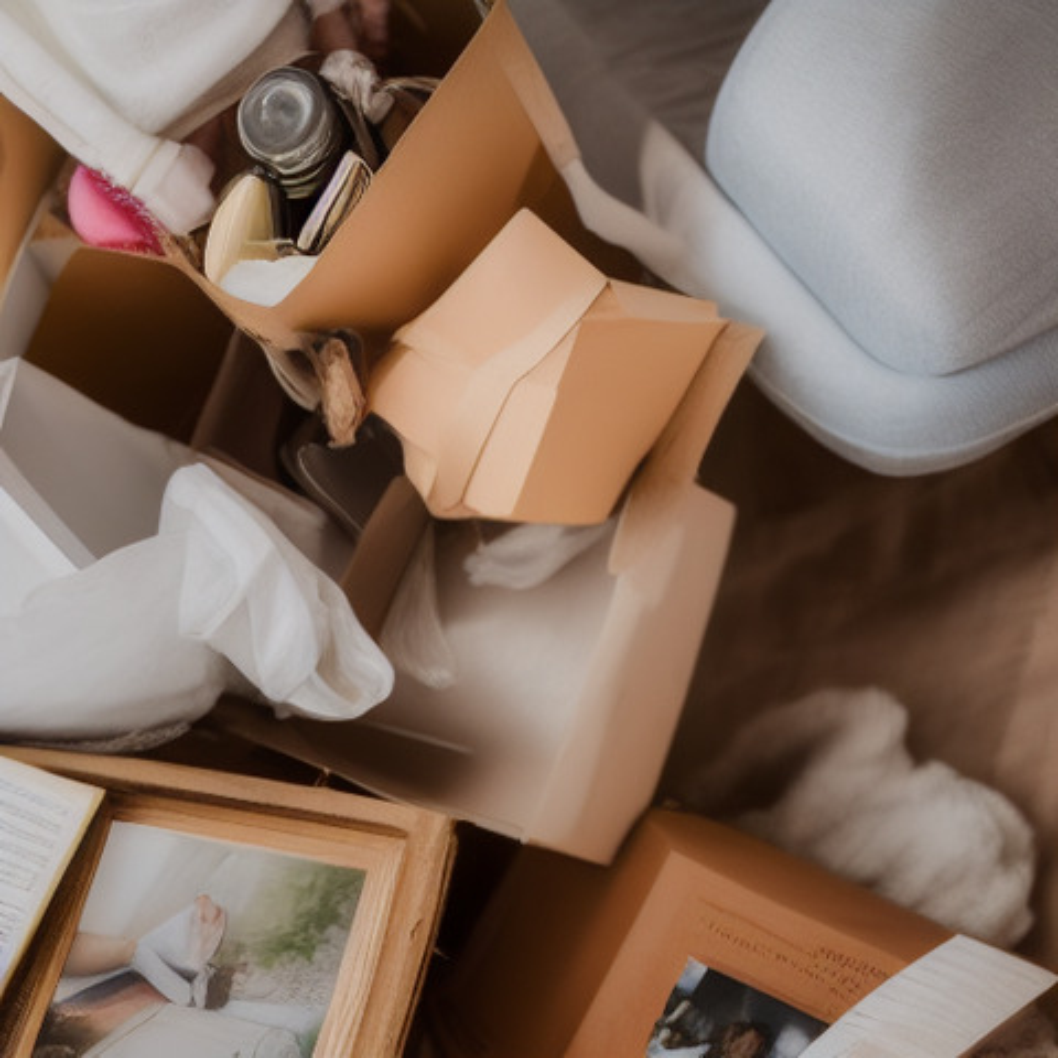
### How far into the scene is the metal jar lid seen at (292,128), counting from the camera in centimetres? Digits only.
91.6

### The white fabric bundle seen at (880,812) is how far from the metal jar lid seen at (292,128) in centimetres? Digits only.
61.5

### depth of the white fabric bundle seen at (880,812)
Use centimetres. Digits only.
116.6

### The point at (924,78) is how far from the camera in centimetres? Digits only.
96.1

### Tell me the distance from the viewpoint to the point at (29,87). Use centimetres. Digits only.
92.3

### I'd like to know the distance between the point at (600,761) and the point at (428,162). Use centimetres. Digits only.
37.6

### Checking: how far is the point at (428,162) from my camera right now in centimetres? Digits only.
92.7

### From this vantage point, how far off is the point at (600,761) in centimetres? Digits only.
103.0

